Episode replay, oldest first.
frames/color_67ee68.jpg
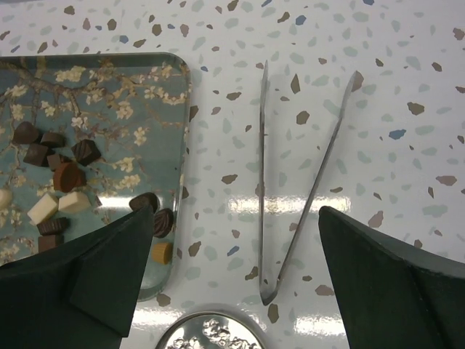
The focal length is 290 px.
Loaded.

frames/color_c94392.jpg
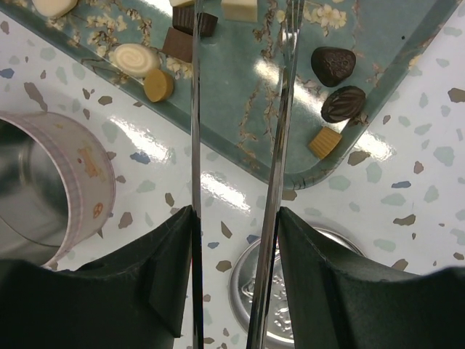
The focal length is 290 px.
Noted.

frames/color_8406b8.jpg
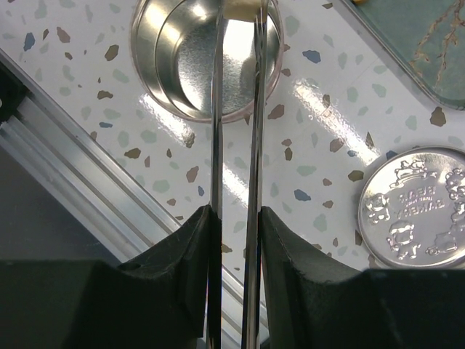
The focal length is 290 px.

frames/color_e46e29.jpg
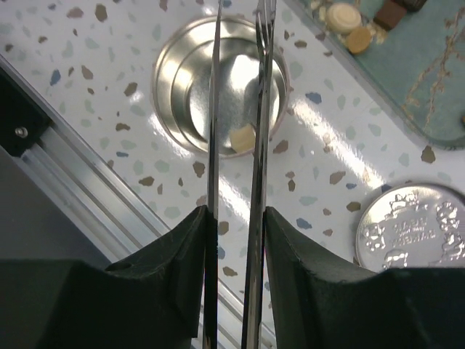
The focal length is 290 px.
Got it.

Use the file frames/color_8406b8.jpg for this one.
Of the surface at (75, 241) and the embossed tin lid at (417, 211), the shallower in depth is the embossed tin lid at (417, 211).
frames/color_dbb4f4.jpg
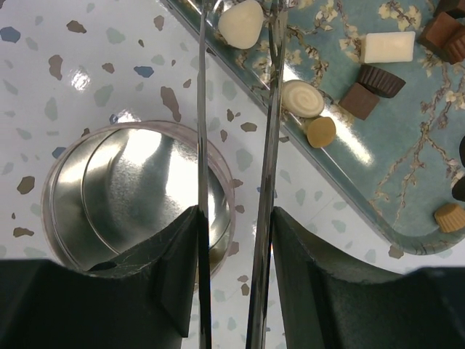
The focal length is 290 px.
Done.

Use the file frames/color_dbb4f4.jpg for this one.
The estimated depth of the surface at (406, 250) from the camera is 255 mm.
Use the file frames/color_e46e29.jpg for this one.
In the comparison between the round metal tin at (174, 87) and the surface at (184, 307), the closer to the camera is the surface at (184, 307).
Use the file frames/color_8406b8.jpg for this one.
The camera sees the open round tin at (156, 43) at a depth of 298 mm.
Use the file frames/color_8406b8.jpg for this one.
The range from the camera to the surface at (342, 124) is 298 mm.
